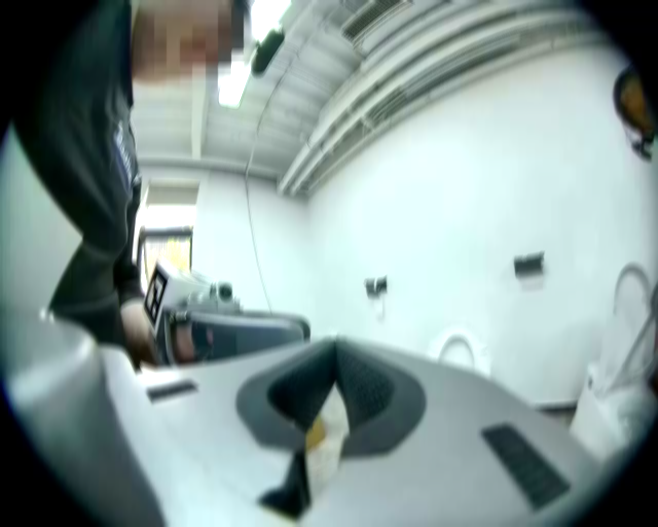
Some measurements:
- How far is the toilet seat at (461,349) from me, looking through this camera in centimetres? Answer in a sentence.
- The toilet seat at (461,349) sits 62 cm from the camera.
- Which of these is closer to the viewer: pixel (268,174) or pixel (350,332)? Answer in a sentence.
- Of pixel (268,174) and pixel (350,332), the one in front from the camera's view is pixel (350,332).
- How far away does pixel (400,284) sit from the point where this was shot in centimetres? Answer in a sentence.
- Pixel (400,284) has a depth from the camera of 125 cm.
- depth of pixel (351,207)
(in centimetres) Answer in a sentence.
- In camera coordinates, pixel (351,207) has a depth of 169 cm.
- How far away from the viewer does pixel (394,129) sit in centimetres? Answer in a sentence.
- Relative to the camera, pixel (394,129) sits at a depth of 121 cm.
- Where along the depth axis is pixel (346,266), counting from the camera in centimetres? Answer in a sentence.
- In this image, the depth of pixel (346,266) is roughly 175 cm.
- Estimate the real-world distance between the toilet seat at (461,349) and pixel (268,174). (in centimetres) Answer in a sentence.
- Measured in 3D, the distance from the toilet seat at (461,349) to pixel (268,174) is 271 cm.
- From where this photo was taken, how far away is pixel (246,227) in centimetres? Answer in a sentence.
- The z-distance from the camera to pixel (246,227) is 183 cm.
